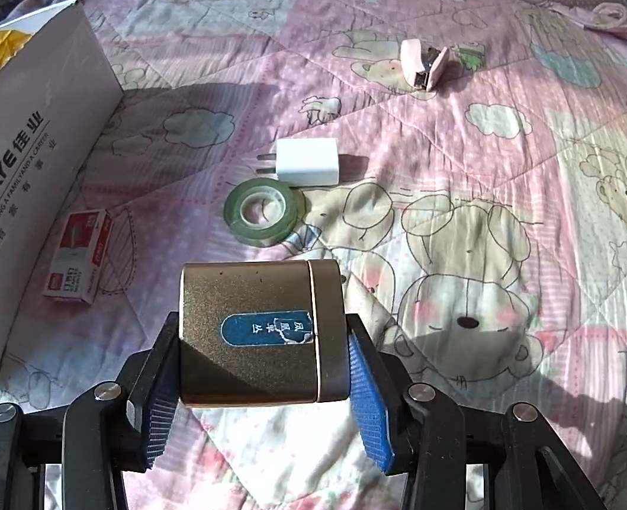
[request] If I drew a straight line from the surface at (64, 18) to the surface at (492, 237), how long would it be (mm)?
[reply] 366mm
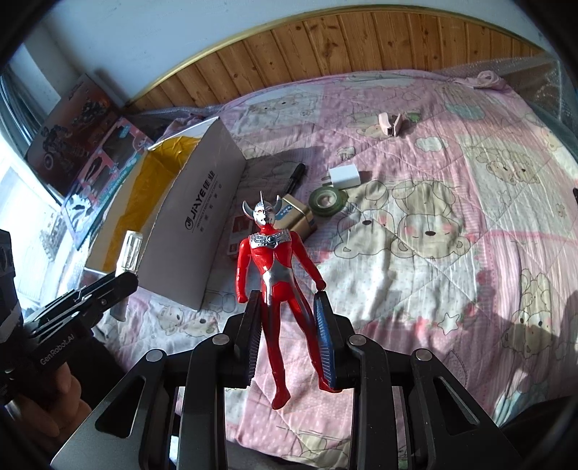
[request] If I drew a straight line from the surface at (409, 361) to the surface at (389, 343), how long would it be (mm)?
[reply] 160mm
